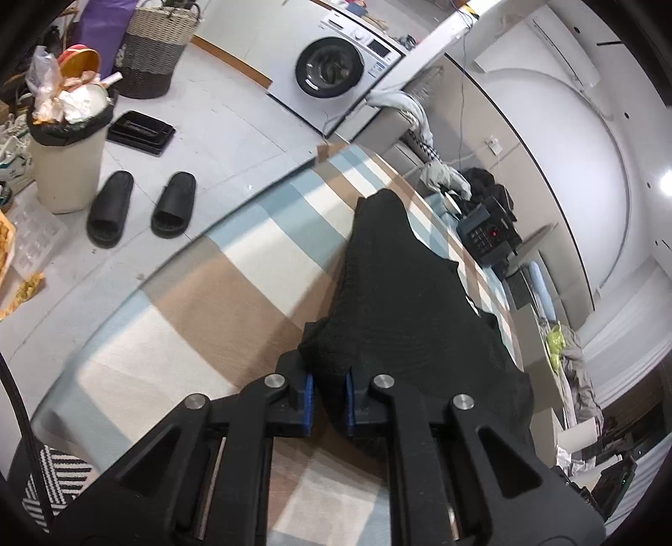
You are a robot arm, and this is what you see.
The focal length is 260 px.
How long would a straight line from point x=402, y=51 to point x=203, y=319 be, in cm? 191 cm
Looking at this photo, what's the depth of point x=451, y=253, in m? 0.52 m
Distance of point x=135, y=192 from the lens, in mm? 593 mm
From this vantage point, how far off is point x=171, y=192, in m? 0.64 m
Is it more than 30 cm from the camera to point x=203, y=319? No
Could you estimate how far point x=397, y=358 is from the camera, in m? 0.19 m
